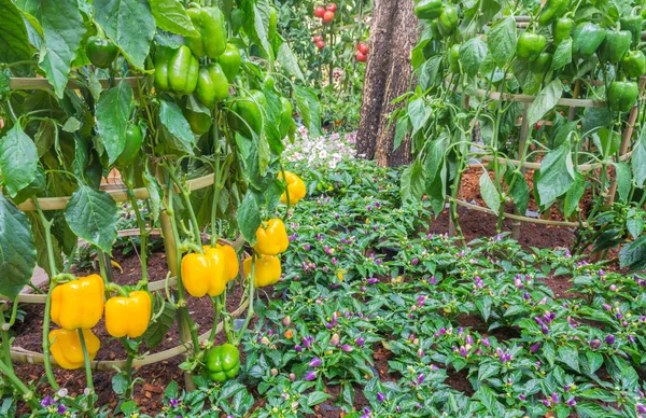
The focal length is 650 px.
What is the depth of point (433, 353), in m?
1.570
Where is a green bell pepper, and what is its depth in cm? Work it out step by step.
Location: (207, 31)
Opposite edges: (205, 8), (209, 57)
Apparent size = sqrt((209 - 205)^2 + (57 - 8)^2) = 49 px
Real size: about 8.5 cm
Distance from the camera = focal length * real size / apparent size = 650 * 8.5 / 49 = 112.8 cm
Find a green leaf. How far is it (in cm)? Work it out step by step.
Location: (114, 119)
Opposite edges: (110, 163), (118, 83)
Apparent size = sqrt((118 - 110)^2 + (163 - 83)^2) = 80 px
Real size: about 13.0 cm
Distance from the camera = focal length * real size / apparent size = 650 * 13.0 / 80 = 105.6 cm
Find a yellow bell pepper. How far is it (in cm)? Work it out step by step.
Location: (78, 303)
Opposite edges: (56, 323), (102, 280)
Apparent size = sqrt((102 - 56)^2 + (323 - 280)^2) = 63 px
Real size: about 11.0 cm
Distance from the camera = focal length * real size / apparent size = 650 * 11.0 / 63 = 113.5 cm
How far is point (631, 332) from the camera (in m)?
1.572
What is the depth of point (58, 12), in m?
0.927
